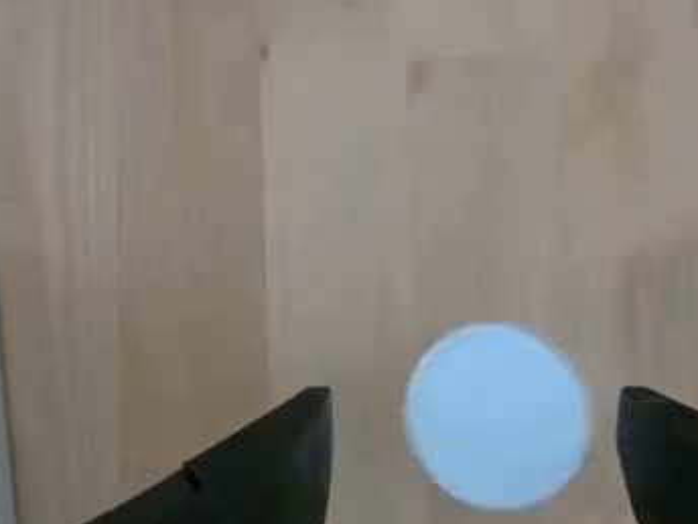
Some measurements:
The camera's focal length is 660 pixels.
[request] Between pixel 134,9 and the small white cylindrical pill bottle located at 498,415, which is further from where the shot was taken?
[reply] pixel 134,9
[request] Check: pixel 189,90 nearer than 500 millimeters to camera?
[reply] yes
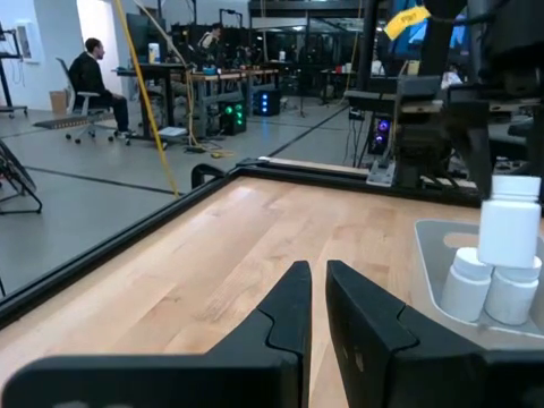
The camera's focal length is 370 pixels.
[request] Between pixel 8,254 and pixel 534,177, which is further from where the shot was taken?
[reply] pixel 8,254
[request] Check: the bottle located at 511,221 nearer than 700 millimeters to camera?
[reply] yes
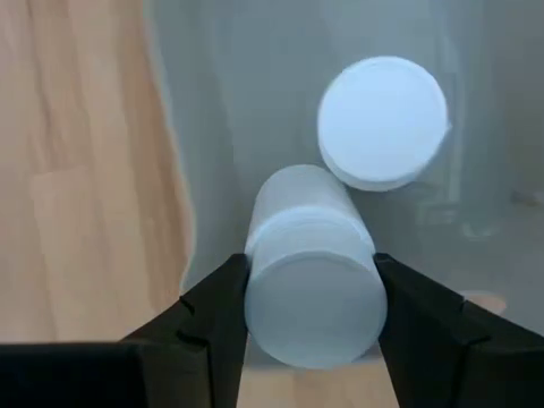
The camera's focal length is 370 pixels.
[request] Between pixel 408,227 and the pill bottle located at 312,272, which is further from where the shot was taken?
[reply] pixel 408,227
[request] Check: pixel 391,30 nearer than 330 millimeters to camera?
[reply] yes
